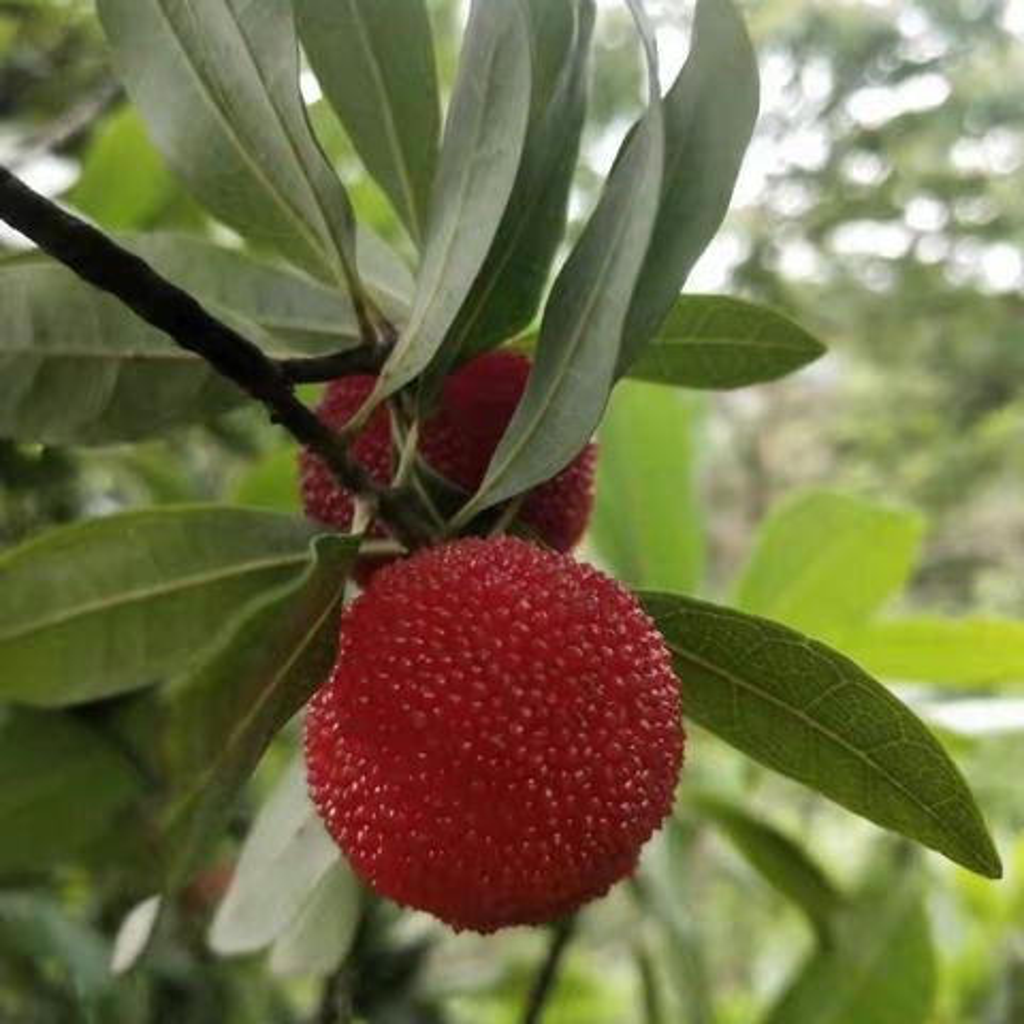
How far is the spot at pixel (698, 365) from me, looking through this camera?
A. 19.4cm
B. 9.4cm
A. 19.4cm
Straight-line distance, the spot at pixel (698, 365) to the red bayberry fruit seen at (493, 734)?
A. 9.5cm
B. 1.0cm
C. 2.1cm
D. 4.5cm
D. 4.5cm
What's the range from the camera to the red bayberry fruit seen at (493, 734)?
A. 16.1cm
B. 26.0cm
A. 16.1cm
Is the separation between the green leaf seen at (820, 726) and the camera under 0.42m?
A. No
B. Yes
B. Yes
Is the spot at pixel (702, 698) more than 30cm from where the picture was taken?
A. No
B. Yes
A. No
